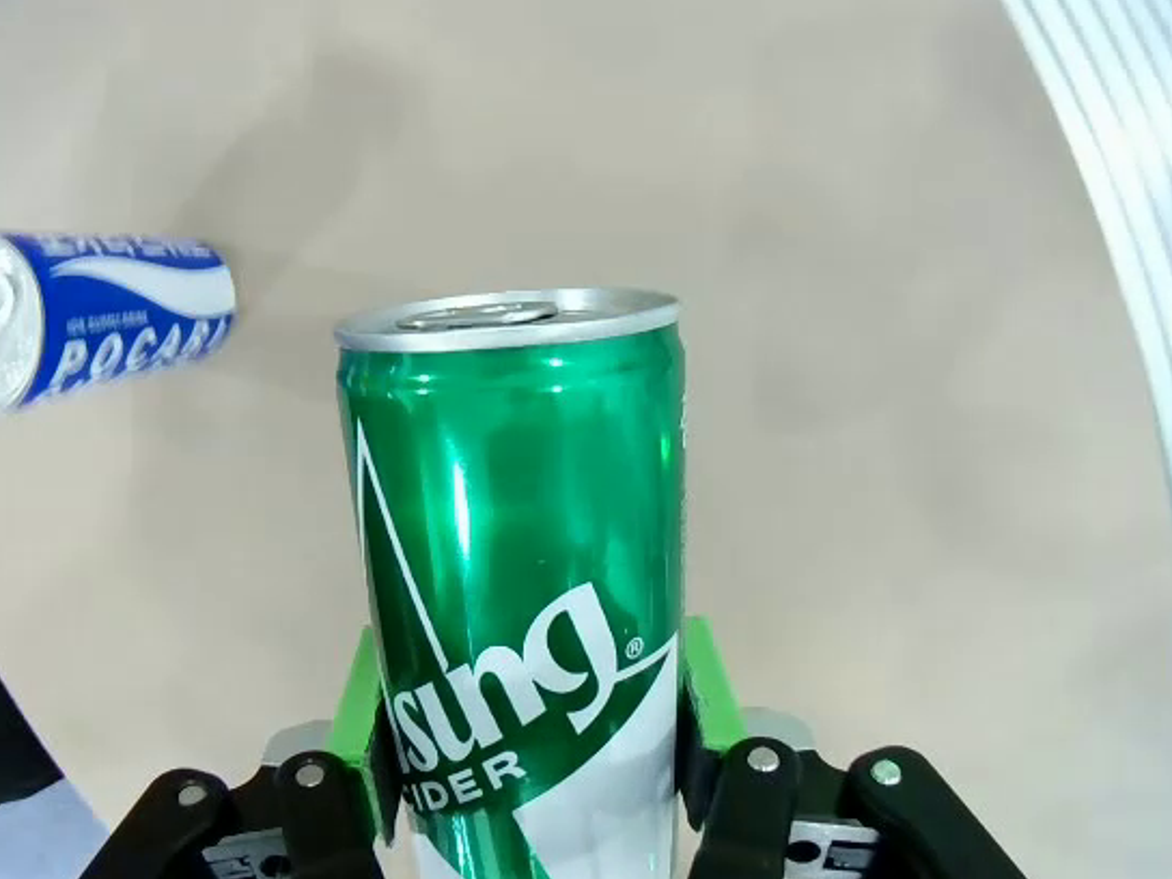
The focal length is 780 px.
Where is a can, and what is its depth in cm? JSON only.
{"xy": [513, 419], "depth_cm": 9.4}
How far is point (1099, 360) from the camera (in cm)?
28.7
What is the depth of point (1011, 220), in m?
0.277
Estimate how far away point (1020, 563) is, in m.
0.310
